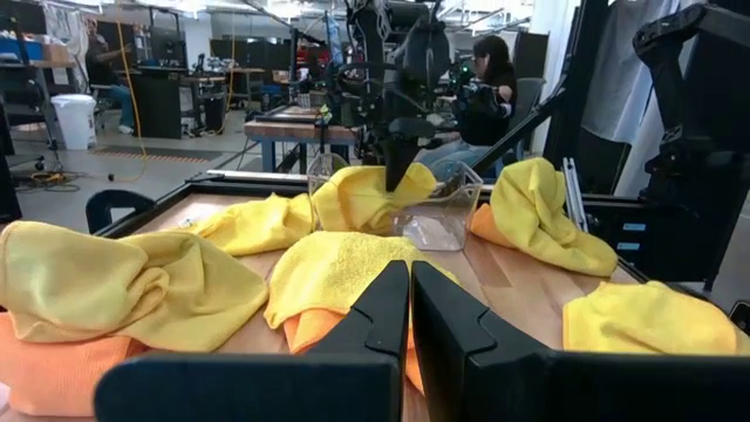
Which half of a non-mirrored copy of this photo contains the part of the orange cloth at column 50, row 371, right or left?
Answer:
left
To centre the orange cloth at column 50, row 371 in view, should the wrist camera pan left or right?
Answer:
left
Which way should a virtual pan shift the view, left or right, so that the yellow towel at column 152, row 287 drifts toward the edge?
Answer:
right
